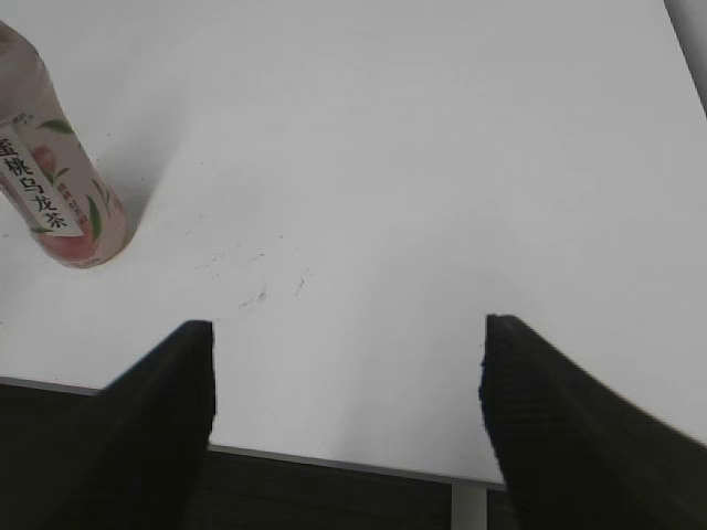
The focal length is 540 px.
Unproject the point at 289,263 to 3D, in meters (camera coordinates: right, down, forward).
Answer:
(-0.050, 0.014, 0.409)

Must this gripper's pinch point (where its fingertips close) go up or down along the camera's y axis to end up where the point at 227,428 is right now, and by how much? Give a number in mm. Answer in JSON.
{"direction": "down", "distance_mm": 89}

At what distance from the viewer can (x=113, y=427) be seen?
0.255ft

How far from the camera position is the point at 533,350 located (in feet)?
0.33

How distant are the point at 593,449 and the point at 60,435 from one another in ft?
0.24

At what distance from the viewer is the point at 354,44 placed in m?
0.56

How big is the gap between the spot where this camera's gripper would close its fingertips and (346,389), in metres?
0.24

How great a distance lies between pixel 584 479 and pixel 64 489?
0.213 ft

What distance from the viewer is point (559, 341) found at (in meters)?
0.37

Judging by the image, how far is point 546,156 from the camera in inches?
18.44

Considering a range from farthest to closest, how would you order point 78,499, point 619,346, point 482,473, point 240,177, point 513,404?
point 240,177, point 619,346, point 482,473, point 513,404, point 78,499

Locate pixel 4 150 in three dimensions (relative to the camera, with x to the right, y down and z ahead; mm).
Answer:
(-191, -51, 297)

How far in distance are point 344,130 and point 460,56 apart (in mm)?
156

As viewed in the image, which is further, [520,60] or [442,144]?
[520,60]

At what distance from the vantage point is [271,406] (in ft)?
1.13

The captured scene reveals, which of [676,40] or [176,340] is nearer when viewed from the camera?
[176,340]

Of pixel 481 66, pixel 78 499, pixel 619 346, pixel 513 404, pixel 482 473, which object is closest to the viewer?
pixel 78 499

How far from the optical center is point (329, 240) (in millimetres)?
420

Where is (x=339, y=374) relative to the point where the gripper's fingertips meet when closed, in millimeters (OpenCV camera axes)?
(-10, 60, 235)

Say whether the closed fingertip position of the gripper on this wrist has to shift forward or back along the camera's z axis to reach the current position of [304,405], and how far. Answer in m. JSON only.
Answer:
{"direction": "forward", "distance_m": 0.224}

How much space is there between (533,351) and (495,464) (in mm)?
256

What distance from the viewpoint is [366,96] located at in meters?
0.52

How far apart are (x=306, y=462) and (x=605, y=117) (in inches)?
15.44

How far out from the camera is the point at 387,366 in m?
0.36

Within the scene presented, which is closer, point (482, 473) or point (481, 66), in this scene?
point (482, 473)

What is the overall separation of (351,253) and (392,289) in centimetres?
4.4

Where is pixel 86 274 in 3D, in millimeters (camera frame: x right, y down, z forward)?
(-200, 22, 404)
